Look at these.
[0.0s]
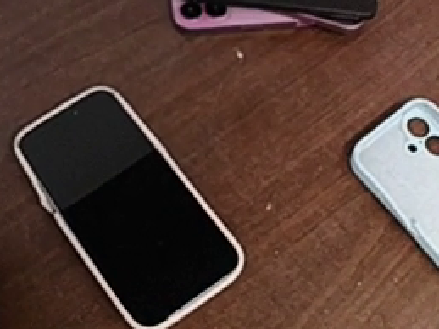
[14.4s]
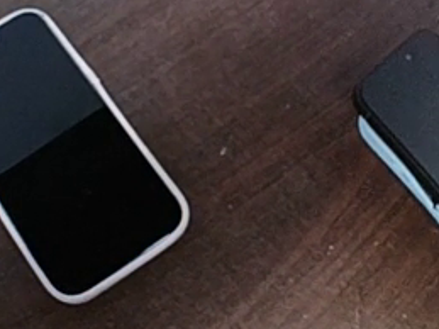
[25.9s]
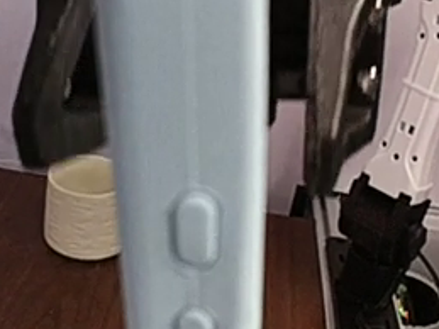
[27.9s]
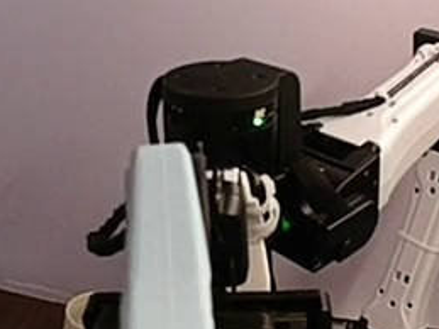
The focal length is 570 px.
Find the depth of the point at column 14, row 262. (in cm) 84.9 cm
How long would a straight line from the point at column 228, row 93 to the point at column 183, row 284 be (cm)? 19.2 cm
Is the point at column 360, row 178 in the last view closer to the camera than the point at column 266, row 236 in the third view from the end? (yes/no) no
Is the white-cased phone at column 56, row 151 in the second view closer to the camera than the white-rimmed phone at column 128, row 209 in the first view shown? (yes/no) yes
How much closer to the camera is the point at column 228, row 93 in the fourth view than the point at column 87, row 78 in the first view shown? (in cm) 11.8 cm
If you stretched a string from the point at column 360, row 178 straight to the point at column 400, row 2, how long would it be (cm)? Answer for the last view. 42.0 cm
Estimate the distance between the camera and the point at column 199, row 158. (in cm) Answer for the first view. 35.6 cm
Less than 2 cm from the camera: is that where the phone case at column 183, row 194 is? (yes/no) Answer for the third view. no
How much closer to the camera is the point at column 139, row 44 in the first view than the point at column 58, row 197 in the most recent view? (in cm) 41.2 cm
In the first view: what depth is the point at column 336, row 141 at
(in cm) 36.5 cm
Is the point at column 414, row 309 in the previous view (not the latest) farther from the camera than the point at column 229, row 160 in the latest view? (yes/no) yes
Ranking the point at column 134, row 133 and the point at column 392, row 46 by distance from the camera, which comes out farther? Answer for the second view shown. the point at column 392, row 46
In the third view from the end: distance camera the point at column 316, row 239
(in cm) 27.1 cm
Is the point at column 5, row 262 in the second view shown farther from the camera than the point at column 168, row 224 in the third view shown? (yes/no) yes
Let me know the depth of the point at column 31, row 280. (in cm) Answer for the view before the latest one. 58.0 cm
